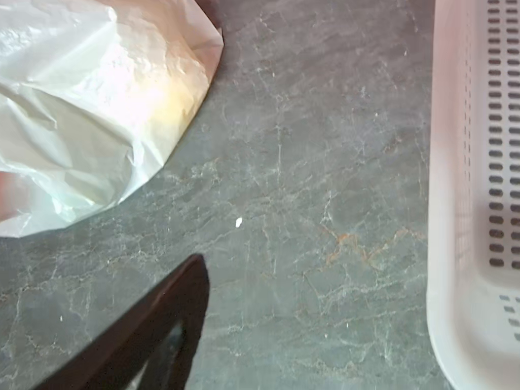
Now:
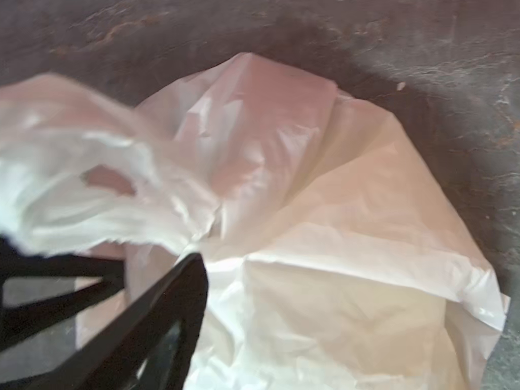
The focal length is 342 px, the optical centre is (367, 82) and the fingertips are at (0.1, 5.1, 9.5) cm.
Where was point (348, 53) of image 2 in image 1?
[187, 198]
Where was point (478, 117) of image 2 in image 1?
[308, 238]
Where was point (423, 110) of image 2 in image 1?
[261, 241]
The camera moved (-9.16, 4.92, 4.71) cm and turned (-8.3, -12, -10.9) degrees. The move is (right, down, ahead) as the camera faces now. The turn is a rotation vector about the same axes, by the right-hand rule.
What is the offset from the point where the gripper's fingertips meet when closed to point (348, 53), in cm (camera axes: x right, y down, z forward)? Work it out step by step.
Match in image 1: (187, 198)
Lens distortion: small
Without the rotation = (187, 198) rotated by (8.3, 12, 10.9) degrees = (262, 113)
Disparity in x = 262 − 348 = -86 px
Pixels from centre = 262 − 367 = -105 px
Depth = (focal length × move right − pixels from centre × move ahead) / disparity = (342 × (-9.16) − (-105) × 4.71) / (-86) = (-3132.72 − (-494.55)) / (-86) = -2638.17 / (-86) = 30.7 cm
Right of the camera ≈ -1.7 cm
Down from the camera ≈ -2.4 cm
Offset = (right, down, depth) − fingertips = (-1.7, -2.4, 30.7) − (0.1, 5.1, 9.5) = (-1.8, -7.5, 21.2) cm
Would the fingertips close on that exact spot? no
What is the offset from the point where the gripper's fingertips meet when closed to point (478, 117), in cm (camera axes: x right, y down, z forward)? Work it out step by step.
Match in image 1: (308, 238)
Lens distortion: small
Without the rotation = (308, 238) rotated by (8.3, 12, 10.9) degrees = (359, 173)
Disparity in x = 359 − 478 = -119 px
Pixels from centre = 359 − 367 = -8 px
Depth = (focal length × move right − pixels from centre × move ahead) / disparity = (342 × (-9.16) − (-8) × 4.71) / (-119) = (-3132.72 − (-37.68)) / (-119) = -3095.04 / (-119) = 26.0 cm
Right of the camera ≈ 8.4 cm
Down from the camera ≈ 2.5 cm
Offset = (right, down, depth) − fingertips = (8.4, 2.5, 26.0) − (0.1, 5.1, 9.5) = (8.3, -2.6, 16.5) cm
Would the fingertips close on that exact spot? no
